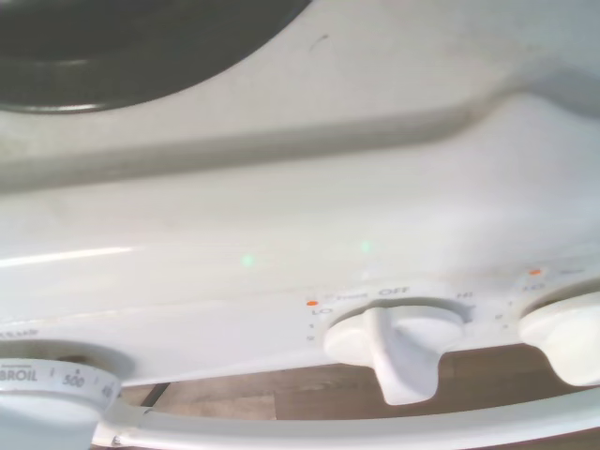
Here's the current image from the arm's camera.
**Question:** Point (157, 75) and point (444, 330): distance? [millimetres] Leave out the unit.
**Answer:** 122

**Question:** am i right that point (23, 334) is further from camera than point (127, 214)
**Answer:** yes

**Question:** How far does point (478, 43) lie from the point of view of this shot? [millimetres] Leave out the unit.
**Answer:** 159

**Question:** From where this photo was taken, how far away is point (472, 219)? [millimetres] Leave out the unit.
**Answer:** 151

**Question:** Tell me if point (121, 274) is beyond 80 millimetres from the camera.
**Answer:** yes

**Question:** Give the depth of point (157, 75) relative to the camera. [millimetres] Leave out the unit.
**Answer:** 159

